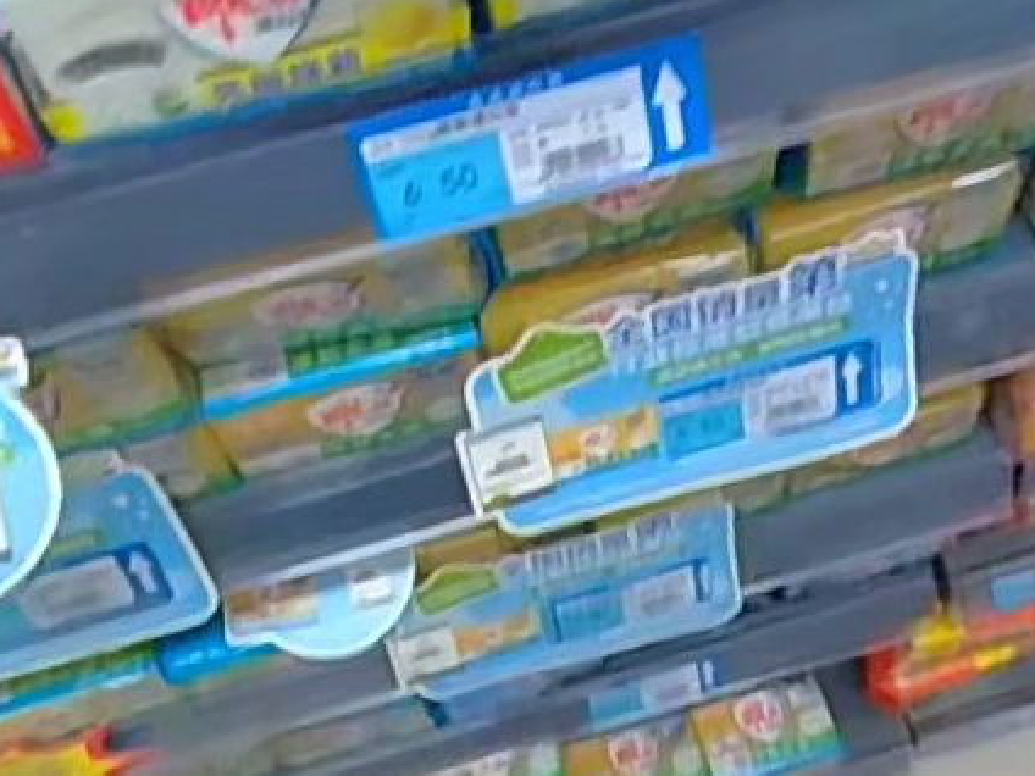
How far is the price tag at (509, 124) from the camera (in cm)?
38.9
